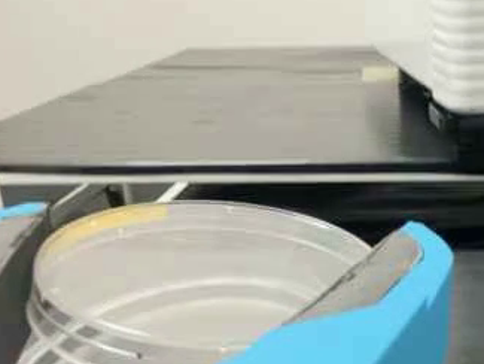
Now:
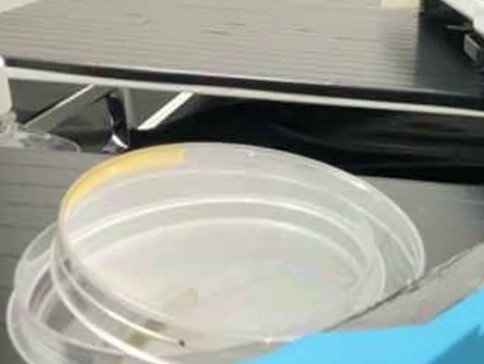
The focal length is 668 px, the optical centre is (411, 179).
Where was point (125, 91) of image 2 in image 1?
[124, 186]
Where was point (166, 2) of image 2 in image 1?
[157, 96]
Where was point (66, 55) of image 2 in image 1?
[57, 158]
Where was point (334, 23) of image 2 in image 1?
[316, 101]
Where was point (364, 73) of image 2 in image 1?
[341, 149]
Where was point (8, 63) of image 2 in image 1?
out of view
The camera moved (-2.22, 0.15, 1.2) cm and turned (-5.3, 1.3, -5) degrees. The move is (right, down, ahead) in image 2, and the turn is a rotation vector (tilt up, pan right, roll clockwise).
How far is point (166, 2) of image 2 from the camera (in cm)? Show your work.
Match in image 1: (157, 96)
Lens distortion: small
Corrected for the turn = (157, 96) rotated by (5.3, -1.3, 5) degrees = (146, 8)
Parallax in x = 146 − 166 = -20 px
Pixels from centre = 146 − 411 = -265 px
Depth = (focal length × move right − pixels from centre × move ahead) / parallax = (668 × (-2.22) − (-265) × 1.2) / (-20) = (-1482.96 − (-318)) / (-20) = -1164.96 / (-20) = 58.2 cm
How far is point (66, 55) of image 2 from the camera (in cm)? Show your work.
Match in image 1: (57, 158)
Lens distortion: small
Corrected for the turn = (57, 158) rotated by (5.3, -1.3, 5) degrees = (40, 63)
Parallax in x = 40 − 66 = -26 px
Pixels from centre = 40 − 411 = -371 px
Depth = (focal length × move right − pixels from centre × move ahead) / parallax = (668 × (-2.22) − (-371) × 1.2) / (-26) = (-1482.96 − (-445.2)) / (-26) = -1037.76 / (-26) = 39.9 cm
